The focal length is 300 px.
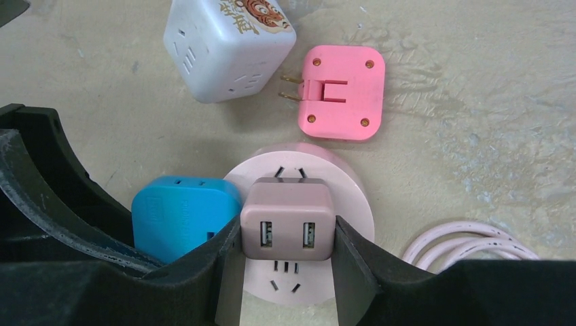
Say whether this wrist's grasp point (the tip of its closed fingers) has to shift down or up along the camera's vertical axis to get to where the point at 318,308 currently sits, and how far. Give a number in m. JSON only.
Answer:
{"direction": "down", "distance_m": 0.074}

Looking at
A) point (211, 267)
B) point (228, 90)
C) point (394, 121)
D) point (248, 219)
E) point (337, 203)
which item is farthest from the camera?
point (394, 121)

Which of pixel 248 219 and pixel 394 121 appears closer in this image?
pixel 248 219

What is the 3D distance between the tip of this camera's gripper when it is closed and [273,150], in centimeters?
4.2

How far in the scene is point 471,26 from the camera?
20.5 cm

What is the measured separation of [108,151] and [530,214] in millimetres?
314

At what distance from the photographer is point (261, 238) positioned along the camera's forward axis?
125 mm

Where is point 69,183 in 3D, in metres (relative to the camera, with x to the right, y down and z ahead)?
(-0.115, 0.008, 0.150)

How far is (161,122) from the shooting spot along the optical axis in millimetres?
233

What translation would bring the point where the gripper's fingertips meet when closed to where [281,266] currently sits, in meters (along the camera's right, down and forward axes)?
(-0.005, 0.033, 0.026)

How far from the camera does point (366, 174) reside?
0.209 meters

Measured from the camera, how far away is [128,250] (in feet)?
0.456

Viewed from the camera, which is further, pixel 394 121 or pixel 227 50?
pixel 394 121

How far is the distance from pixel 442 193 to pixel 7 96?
362mm

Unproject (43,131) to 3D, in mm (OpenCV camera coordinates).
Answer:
(-120, -17, 140)

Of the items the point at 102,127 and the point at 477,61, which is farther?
the point at 102,127

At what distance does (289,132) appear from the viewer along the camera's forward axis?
0.218 m

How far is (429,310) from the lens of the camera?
0.049 metres

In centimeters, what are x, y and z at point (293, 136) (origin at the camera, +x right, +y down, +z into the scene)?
(0.0, -2.2, 21.8)

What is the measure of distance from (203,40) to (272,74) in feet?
0.181

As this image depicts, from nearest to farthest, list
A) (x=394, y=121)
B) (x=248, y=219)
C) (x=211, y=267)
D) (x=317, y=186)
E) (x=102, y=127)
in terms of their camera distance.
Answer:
(x=211, y=267) < (x=248, y=219) < (x=317, y=186) < (x=394, y=121) < (x=102, y=127)

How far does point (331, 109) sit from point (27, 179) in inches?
6.29

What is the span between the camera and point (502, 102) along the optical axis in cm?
20.0

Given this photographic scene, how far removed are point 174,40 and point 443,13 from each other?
185 millimetres

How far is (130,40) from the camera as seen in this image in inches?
9.46

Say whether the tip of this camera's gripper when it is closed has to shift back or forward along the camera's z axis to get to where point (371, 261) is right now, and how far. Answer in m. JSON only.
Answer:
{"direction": "back", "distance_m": 0.063}

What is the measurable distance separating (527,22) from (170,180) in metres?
0.255
